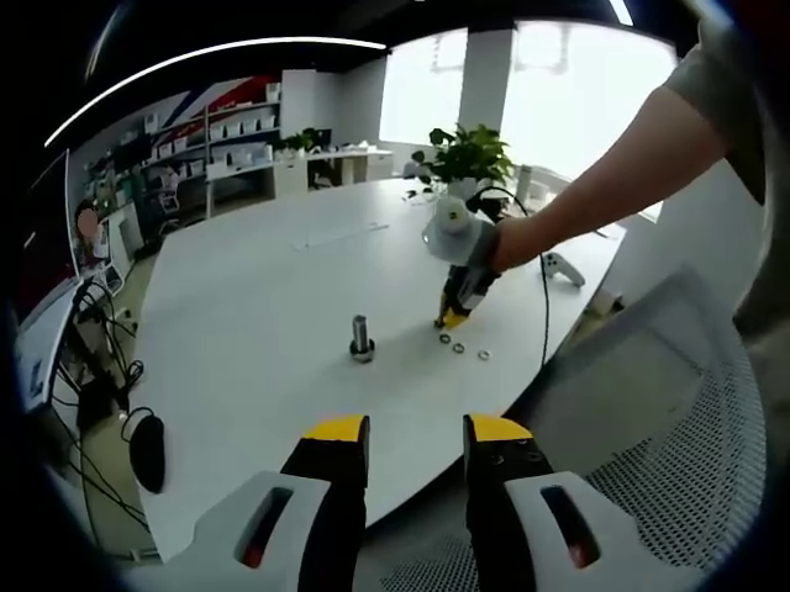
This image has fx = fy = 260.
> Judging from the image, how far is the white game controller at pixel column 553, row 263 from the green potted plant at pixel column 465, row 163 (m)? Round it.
0.58 m
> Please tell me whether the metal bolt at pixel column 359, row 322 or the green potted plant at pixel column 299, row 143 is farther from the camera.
The green potted plant
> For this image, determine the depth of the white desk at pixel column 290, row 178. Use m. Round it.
2.46 m
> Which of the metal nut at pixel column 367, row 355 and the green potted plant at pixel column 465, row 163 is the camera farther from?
The green potted plant
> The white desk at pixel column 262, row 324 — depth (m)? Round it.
0.39 m
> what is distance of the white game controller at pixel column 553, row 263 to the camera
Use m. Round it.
0.60 m
